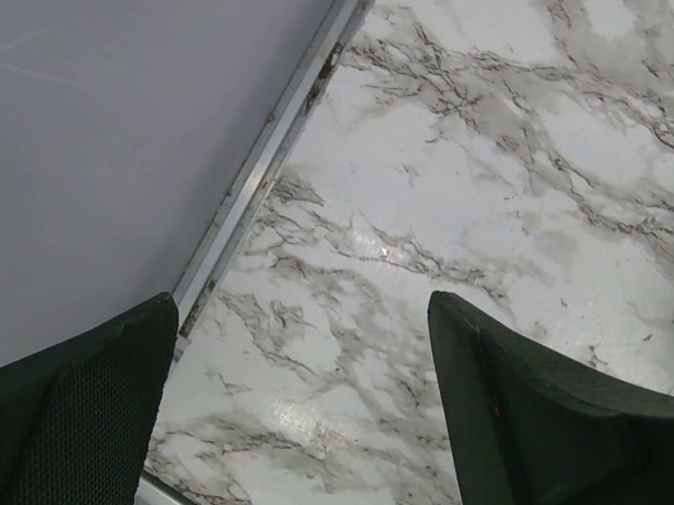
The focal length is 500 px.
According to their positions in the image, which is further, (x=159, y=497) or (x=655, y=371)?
(x=159, y=497)

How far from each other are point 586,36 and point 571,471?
1.232 ft

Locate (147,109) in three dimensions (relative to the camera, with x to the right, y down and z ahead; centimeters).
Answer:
(-9.8, -7.4, 25.4)

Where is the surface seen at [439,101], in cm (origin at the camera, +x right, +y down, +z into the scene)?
(7.5, -11.0, 36.5)

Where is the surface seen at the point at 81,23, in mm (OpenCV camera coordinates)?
(-100, -90, 191)

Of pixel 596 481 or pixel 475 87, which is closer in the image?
pixel 596 481

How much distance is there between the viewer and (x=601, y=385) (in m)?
0.08

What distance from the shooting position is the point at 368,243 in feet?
1.17

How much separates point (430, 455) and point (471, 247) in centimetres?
14.2

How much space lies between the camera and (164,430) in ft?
1.17

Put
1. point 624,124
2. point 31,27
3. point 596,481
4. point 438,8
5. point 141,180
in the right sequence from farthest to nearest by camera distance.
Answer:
point 438,8, point 624,124, point 141,180, point 31,27, point 596,481

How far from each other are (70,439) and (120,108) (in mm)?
190

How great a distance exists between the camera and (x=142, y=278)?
1.117 feet

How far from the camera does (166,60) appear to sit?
24.9 cm

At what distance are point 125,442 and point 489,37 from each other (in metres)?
0.36

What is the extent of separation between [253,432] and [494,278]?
7.76 inches

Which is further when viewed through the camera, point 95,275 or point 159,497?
point 159,497

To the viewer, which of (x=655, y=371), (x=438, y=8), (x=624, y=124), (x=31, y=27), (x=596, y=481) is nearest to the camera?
(x=596, y=481)

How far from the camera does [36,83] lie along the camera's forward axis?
0.610ft

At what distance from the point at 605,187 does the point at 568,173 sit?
26 mm

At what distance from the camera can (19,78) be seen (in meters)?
0.18

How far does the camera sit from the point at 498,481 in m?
0.10

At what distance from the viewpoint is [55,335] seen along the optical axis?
0.28 meters
